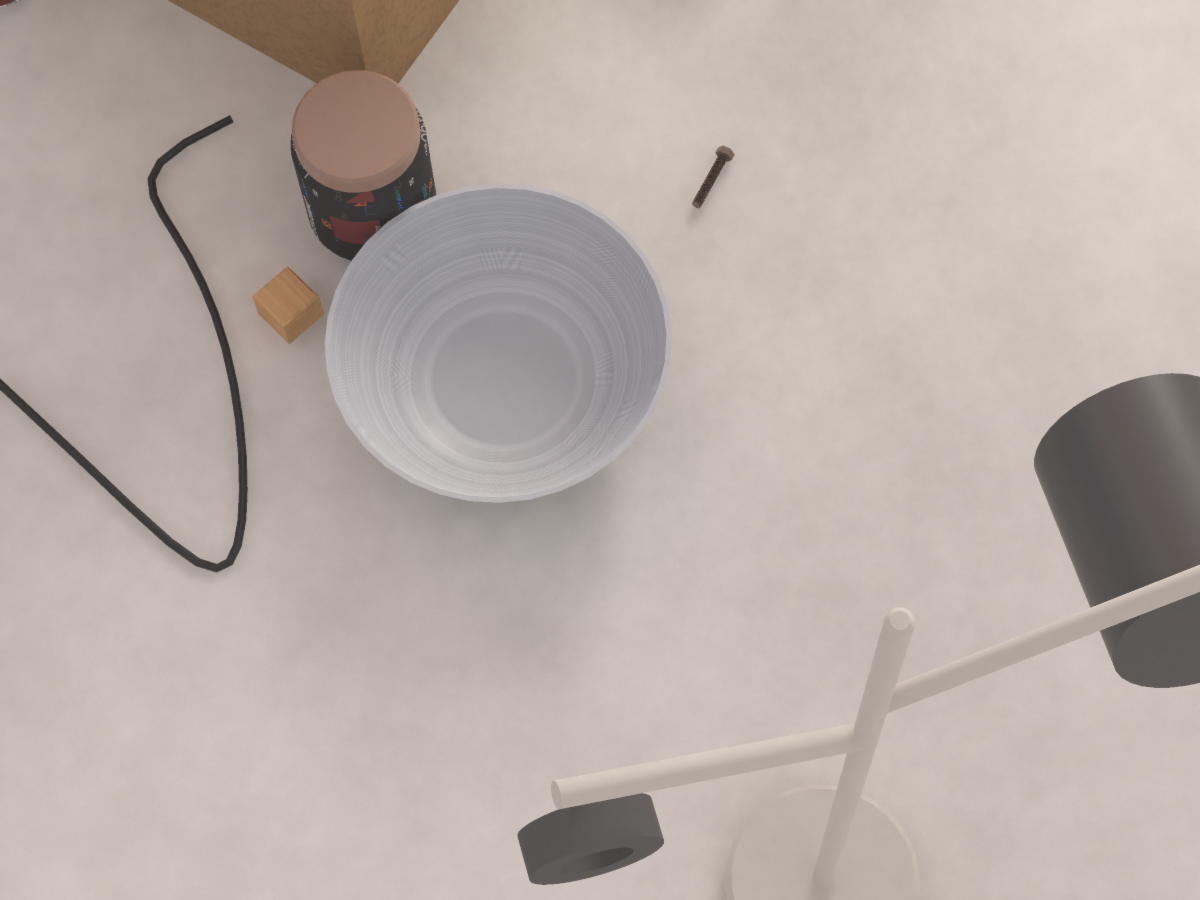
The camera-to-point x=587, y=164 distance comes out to 1.54m.
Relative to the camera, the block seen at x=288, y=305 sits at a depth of 1.48m.
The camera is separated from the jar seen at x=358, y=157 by 1.43m.
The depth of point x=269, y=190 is 1.54m.
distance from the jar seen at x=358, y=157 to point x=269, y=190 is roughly 0.12m
